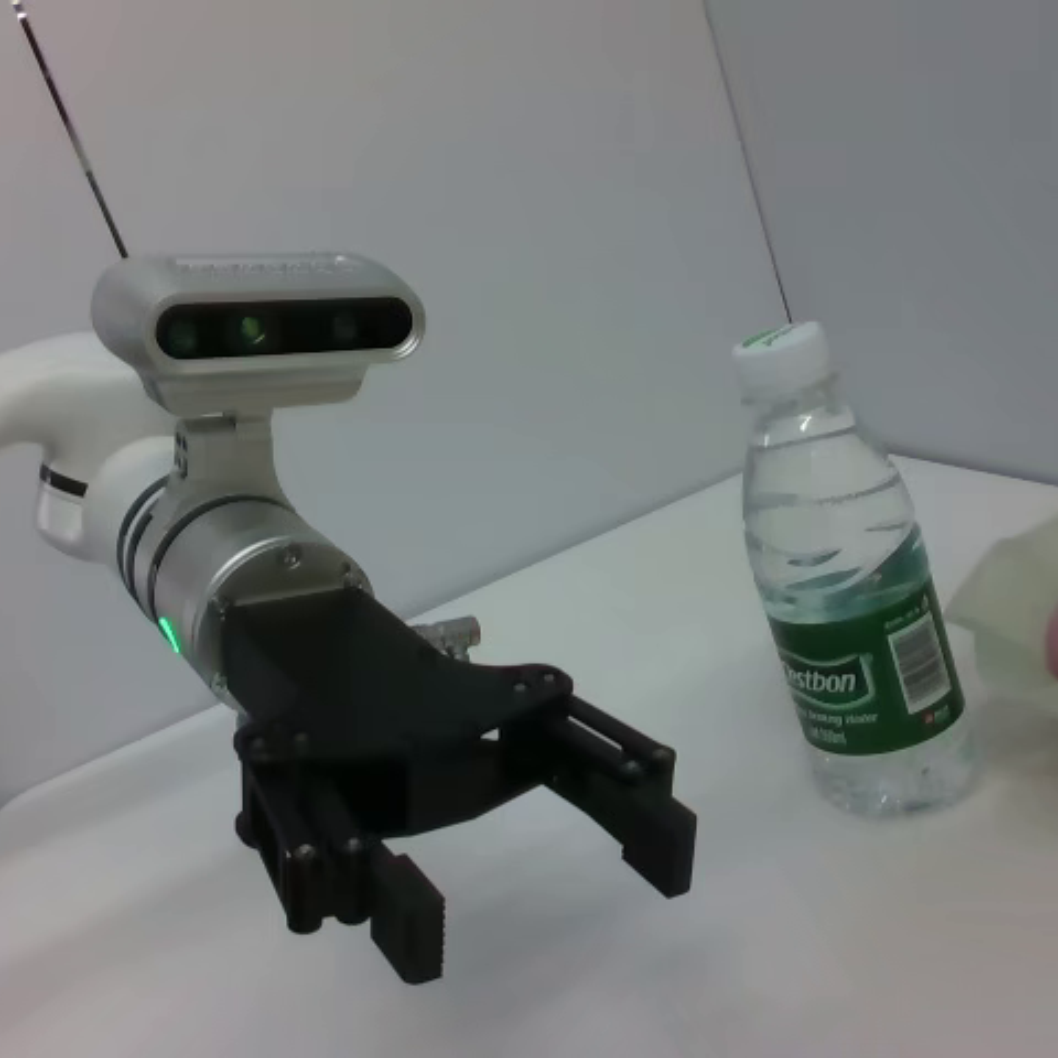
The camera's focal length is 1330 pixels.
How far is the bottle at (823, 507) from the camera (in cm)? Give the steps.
Real span ≈ 18.0 cm
Edges: (773, 332), (910, 811)
Apparent span = √((910 − 773)² + (811 − 332)²) = 498 px
Depth = focal length × real span / apparent span = 1330 × 18.0 / 498 = 48.1 cm
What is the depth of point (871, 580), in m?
0.454
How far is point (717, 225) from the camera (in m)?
0.903
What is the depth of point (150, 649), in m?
0.835
